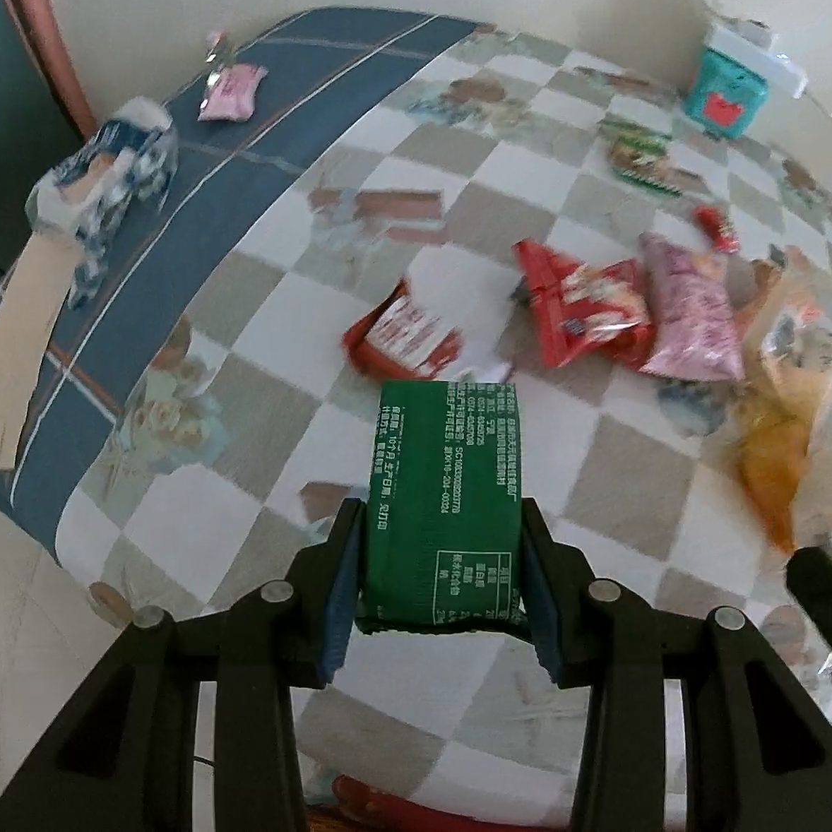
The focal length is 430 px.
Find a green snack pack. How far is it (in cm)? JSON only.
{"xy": [446, 498], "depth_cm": 10.6}
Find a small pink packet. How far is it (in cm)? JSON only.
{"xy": [230, 97], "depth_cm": 29.0}
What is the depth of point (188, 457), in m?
0.207
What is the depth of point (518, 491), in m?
0.106
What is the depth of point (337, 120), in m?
0.307
